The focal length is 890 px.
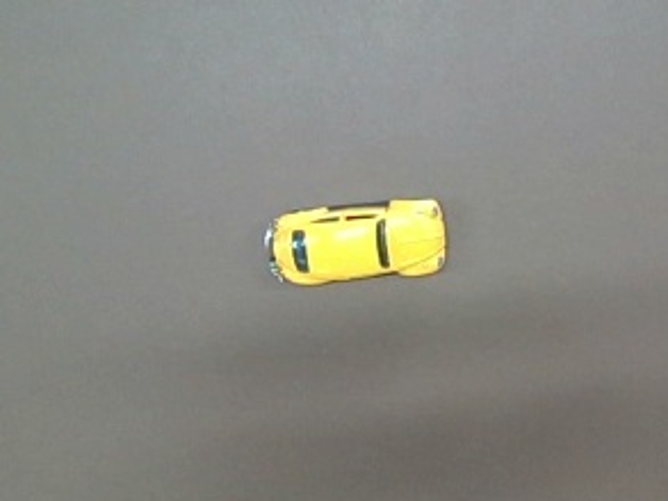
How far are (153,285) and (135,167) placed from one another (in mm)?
75

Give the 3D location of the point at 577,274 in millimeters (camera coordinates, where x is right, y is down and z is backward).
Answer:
(157, 15, -553)

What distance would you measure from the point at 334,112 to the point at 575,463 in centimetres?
27.8

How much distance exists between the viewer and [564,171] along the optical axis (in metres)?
0.54

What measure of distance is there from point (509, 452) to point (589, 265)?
13.5cm

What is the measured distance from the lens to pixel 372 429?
58.2 cm

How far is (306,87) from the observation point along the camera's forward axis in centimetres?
55.4

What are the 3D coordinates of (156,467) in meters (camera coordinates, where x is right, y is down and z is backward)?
(-0.115, 0.143, -0.600)

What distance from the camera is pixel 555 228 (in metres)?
0.55

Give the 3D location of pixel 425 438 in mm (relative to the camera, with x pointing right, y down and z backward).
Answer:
(61, 124, -579)

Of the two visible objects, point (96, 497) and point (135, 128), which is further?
point (96, 497)

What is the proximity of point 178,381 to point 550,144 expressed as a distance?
0.928ft

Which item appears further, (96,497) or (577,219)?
(96,497)

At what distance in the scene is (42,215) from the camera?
0.58 metres

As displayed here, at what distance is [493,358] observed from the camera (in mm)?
567

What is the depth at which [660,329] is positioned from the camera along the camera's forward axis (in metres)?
0.55

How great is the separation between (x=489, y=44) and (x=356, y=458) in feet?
0.92

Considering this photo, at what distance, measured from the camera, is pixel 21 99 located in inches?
22.52

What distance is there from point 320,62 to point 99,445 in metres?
0.29

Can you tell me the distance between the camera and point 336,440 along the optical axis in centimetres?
58.5
